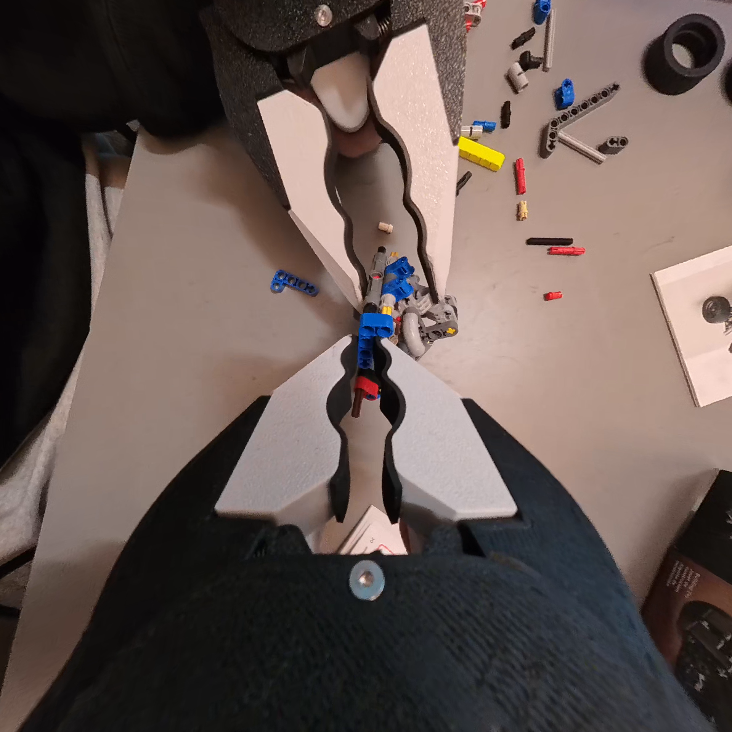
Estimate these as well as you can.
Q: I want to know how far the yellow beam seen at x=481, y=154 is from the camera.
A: 216 mm
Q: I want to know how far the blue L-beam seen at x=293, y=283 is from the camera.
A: 221 mm
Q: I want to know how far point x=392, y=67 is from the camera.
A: 117 mm
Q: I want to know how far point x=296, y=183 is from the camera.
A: 134 mm
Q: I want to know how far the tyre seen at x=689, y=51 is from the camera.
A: 219 mm
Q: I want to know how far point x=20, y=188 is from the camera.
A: 234 mm
